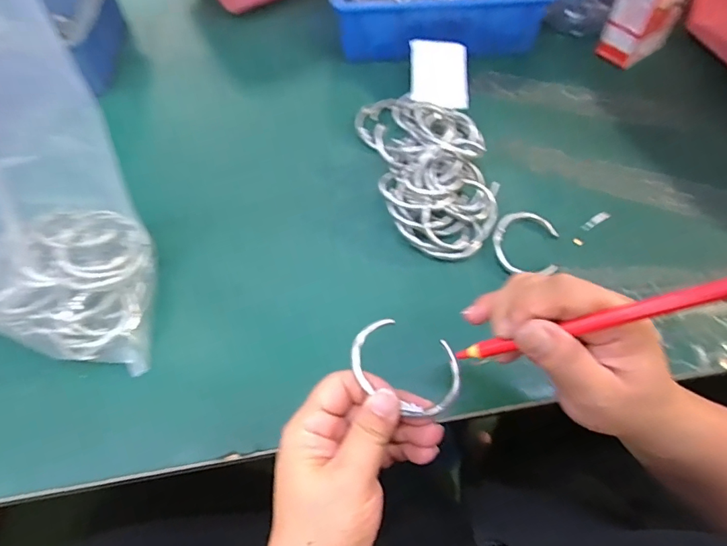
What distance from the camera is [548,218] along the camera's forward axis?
409 millimetres

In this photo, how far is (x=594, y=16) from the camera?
52.3 cm

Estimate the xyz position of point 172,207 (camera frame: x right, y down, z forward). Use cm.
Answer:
(-17.7, -6.1, 41.4)

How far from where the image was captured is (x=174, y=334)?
1.230 feet

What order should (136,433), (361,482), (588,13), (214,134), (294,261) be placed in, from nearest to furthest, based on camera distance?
(361,482)
(136,433)
(294,261)
(214,134)
(588,13)

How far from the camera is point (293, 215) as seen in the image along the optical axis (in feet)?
1.393

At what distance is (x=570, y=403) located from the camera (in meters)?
0.230

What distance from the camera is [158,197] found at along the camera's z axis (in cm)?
41.5

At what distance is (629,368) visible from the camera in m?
0.218

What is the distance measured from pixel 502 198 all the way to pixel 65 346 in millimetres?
396

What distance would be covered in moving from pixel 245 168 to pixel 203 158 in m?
0.044

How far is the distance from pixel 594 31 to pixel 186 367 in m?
0.576

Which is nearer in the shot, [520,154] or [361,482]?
[361,482]

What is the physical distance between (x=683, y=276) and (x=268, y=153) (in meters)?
0.399

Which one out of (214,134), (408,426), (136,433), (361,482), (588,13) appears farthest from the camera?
(588,13)

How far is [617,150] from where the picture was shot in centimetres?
45.1

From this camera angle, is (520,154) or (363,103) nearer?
(520,154)

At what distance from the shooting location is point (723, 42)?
0.481 metres

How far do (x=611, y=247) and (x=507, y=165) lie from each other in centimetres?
12.3

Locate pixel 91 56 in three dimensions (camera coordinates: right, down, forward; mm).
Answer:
(-293, -234, 484)

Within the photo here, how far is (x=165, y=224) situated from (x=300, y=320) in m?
0.149

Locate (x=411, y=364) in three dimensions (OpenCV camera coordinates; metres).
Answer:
(0.040, 0.076, 0.373)

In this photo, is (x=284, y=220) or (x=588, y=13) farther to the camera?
(x=588, y=13)
